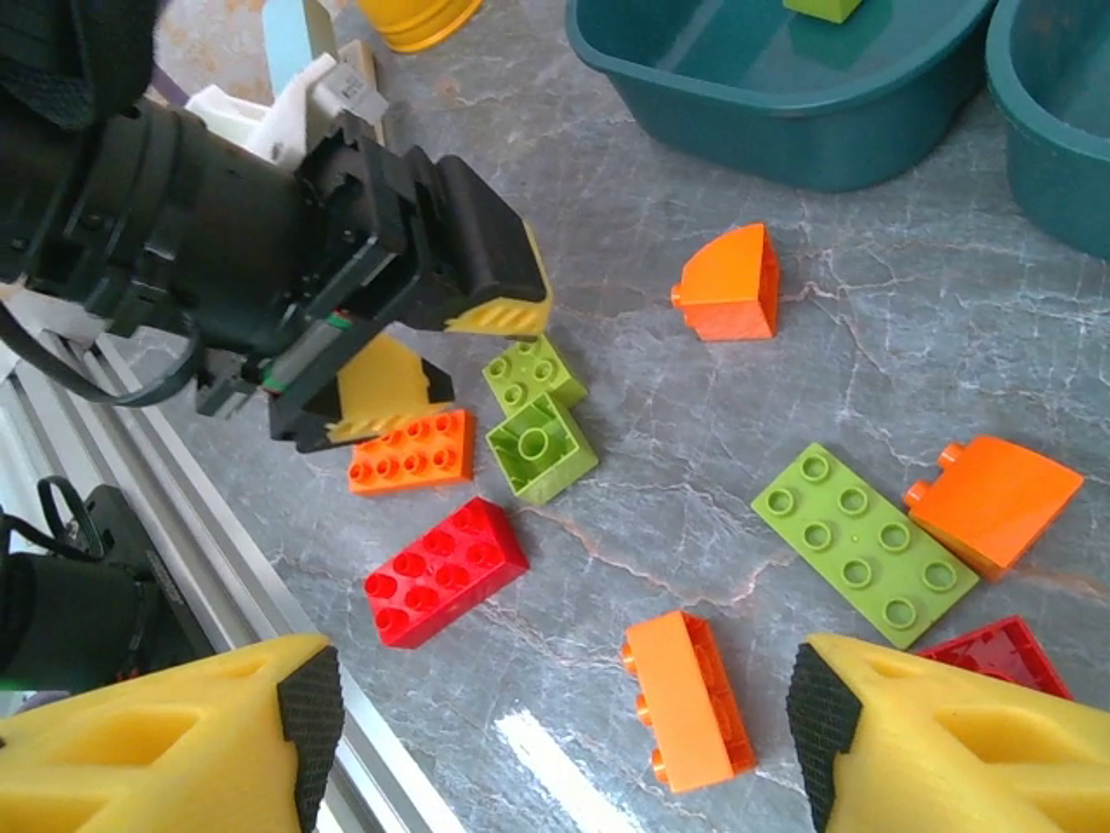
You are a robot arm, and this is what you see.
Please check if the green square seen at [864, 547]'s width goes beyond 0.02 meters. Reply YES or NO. YES
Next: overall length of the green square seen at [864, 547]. around 0.062 meters
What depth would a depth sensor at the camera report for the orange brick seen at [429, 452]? around 0.306 meters
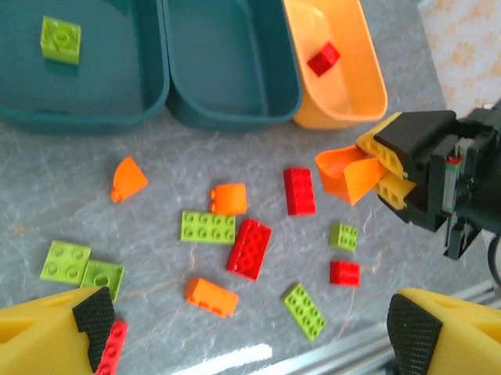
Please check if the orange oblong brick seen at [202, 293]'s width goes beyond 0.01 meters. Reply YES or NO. YES
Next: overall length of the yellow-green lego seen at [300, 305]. around 0.065 meters
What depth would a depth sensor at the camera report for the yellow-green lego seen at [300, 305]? around 0.377 meters
